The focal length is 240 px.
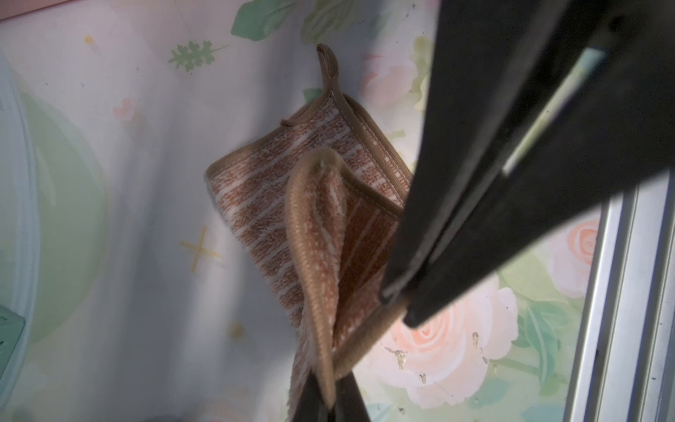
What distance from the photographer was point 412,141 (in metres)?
0.17

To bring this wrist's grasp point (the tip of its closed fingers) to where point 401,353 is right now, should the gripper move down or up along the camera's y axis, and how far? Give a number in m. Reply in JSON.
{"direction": "down", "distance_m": 0.039}

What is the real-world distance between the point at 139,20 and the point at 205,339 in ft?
0.75

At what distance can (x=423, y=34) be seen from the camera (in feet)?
0.57

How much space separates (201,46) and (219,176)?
0.09 meters

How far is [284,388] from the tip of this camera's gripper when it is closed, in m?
0.10

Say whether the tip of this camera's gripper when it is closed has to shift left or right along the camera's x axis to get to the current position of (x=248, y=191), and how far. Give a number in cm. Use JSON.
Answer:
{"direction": "left", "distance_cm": 6.0}

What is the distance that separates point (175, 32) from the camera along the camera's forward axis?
0.18 m

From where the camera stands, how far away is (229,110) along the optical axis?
176 millimetres

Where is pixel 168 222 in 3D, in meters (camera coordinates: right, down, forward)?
(-0.121, 0.001, 0.175)

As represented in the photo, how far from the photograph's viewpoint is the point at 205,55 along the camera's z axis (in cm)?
17.8

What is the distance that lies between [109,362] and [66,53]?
0.22 meters

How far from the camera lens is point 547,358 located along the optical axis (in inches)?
6.62

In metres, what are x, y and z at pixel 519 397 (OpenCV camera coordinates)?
(0.134, 0.118, 0.168)

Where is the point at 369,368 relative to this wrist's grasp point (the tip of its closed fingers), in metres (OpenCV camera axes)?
(0.027, 0.049, 0.074)

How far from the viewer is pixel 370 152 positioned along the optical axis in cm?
16.7

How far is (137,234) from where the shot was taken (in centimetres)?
17.5

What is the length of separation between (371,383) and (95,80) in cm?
29.5

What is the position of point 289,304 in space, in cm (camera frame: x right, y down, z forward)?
(-3.0, 5.6, 16.8)

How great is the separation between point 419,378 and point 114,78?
0.31m

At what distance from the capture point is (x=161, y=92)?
0.583 ft

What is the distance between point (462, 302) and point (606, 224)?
11.6 cm
